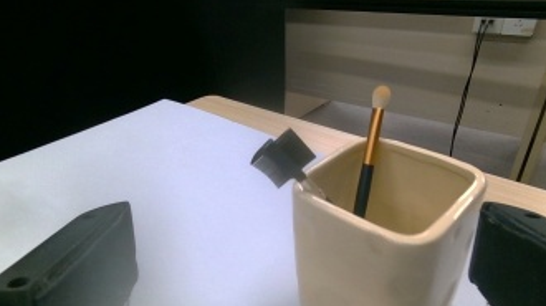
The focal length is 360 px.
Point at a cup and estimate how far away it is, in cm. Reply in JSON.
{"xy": [381, 262], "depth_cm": 16.2}
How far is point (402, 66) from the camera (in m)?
1.39
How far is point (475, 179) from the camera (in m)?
0.19
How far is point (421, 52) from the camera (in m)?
1.32
